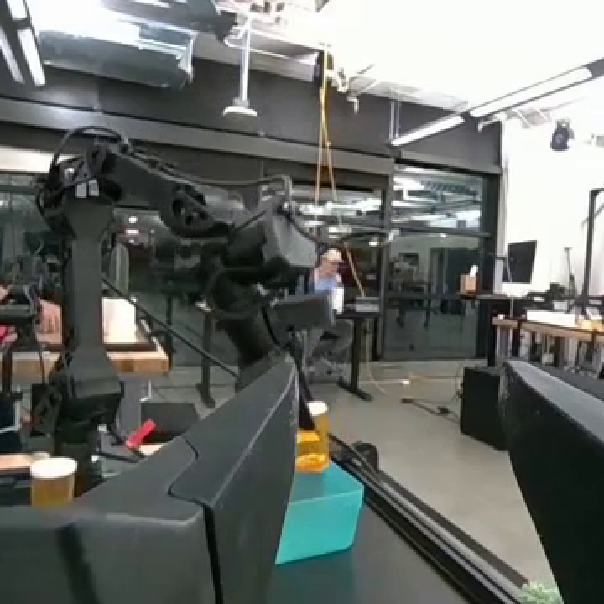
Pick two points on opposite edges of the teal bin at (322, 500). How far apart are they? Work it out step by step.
Actual size ~ 11.0 cm
Opposite edges: (313, 556), (334, 464)
Size in pixels = sqrt((334 - 313)**2 + (556 - 464)**2) = 94 px
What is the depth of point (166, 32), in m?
3.448
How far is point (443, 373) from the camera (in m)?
5.506
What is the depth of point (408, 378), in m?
5.289
